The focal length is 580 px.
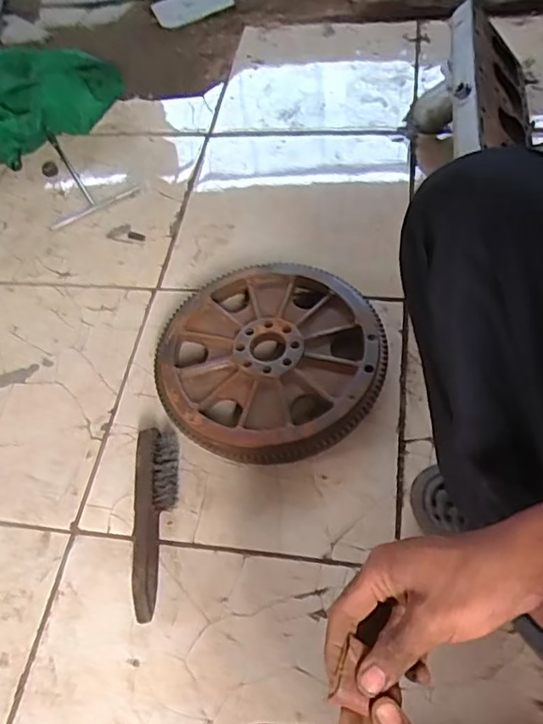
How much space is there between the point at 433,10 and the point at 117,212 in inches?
33.03

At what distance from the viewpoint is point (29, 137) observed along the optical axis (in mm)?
1116

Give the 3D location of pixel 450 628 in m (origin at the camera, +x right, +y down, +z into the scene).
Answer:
(0.105, 0.156, 0.340)

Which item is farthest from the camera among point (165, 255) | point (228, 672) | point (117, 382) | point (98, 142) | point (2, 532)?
point (98, 142)

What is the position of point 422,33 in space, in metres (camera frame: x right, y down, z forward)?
(0.319, -0.695, 1.229)

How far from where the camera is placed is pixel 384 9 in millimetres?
1289

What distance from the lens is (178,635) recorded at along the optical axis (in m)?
0.67

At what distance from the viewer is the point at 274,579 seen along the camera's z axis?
2.267 ft

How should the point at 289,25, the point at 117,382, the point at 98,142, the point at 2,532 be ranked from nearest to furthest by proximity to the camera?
the point at 2,532 → the point at 117,382 → the point at 98,142 → the point at 289,25

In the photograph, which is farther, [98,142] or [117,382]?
[98,142]

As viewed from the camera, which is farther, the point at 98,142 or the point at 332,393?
the point at 98,142

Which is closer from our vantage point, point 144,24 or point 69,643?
point 69,643

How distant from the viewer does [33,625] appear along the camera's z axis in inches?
27.00

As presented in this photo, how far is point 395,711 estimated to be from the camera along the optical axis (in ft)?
1.15

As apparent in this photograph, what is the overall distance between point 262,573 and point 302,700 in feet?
0.46

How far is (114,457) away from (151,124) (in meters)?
0.72

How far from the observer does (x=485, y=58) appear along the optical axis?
961 millimetres

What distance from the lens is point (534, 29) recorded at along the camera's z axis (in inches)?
47.61

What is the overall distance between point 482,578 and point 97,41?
1486mm

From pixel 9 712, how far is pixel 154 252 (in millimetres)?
682

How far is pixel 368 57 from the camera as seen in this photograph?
126.1 centimetres

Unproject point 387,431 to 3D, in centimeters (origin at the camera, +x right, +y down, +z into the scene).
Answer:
(15.7, 9.4, 78.6)

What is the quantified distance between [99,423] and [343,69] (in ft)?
2.89
